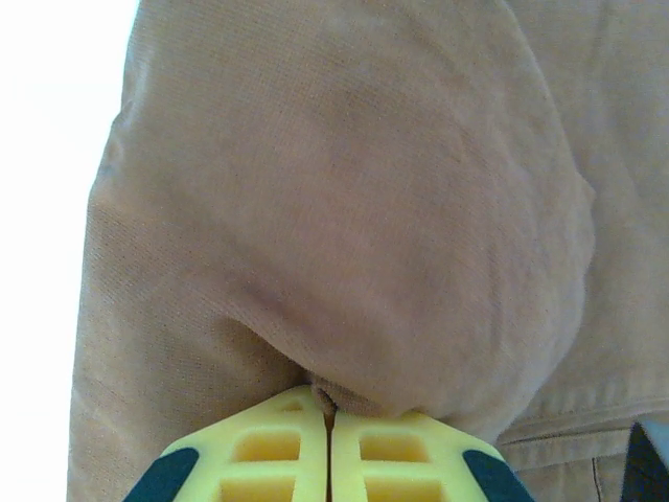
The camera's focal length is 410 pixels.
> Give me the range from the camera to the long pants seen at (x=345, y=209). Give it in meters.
About 0.073 meters
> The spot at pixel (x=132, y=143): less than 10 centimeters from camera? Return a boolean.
True
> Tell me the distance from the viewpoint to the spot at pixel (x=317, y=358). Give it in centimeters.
About 7.2 centimeters
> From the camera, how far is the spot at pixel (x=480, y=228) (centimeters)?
About 8.0 centimeters
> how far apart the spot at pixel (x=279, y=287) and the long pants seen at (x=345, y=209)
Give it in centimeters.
About 1.8 centimeters
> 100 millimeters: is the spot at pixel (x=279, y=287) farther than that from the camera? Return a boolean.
False
